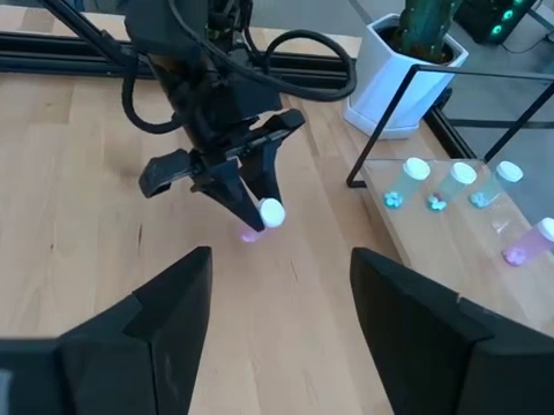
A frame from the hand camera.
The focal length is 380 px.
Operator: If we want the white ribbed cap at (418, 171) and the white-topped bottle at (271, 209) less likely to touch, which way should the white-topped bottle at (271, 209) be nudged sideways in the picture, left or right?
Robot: left
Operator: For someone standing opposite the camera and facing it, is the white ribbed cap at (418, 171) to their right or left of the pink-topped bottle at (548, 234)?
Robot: right
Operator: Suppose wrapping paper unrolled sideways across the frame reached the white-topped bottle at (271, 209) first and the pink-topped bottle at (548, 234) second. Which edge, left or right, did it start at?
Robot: left
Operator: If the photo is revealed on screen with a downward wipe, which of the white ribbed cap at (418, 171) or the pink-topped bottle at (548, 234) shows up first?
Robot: the white ribbed cap
